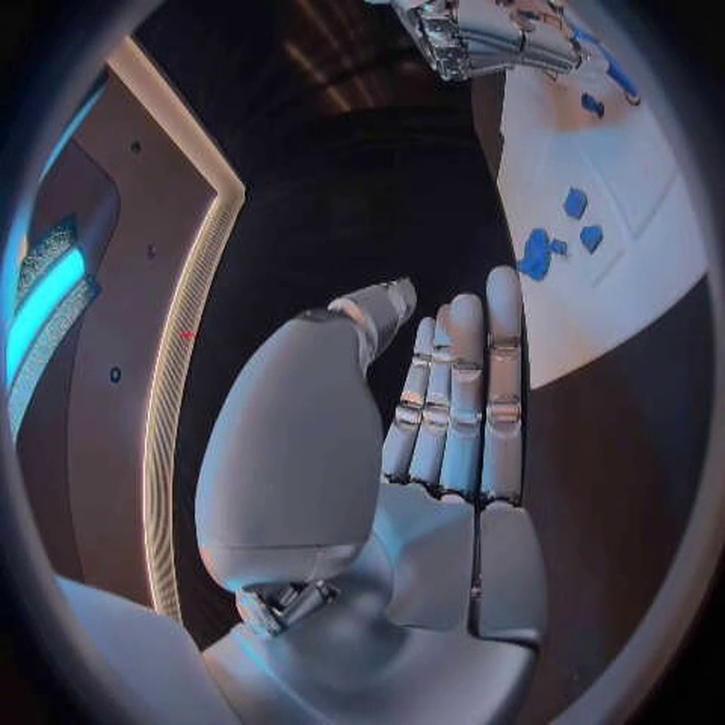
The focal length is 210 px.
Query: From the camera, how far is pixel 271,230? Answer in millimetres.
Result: It's about 1228 millimetres away.
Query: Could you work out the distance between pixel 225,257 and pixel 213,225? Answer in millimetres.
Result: Roughly 288 millimetres in a straight line.
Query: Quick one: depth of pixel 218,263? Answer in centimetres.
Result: Approximately 138.2 centimetres.
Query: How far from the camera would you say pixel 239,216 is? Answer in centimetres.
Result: I'd estimate 145.3 centimetres.
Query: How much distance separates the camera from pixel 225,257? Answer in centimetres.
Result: Roughly 136.5 centimetres.
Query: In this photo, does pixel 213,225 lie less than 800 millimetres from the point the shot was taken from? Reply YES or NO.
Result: NO
